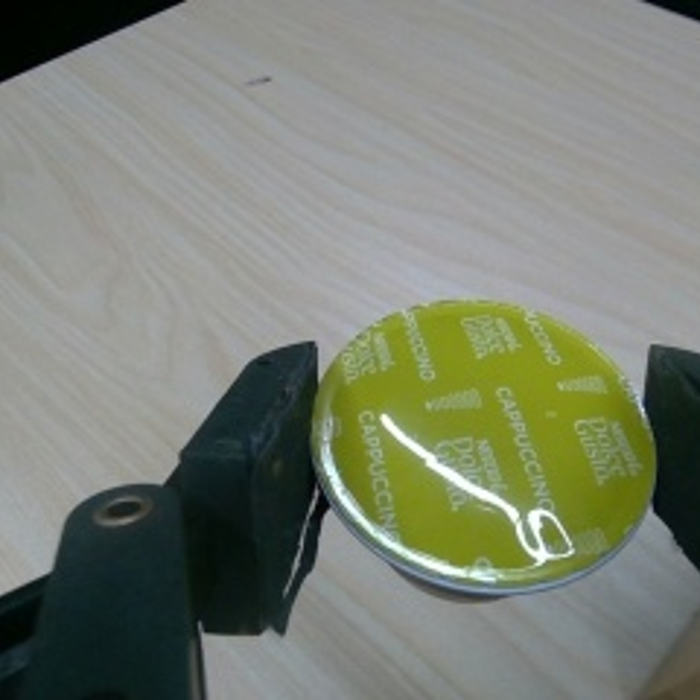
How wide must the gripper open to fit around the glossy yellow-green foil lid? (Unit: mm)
44

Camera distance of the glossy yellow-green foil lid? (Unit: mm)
80

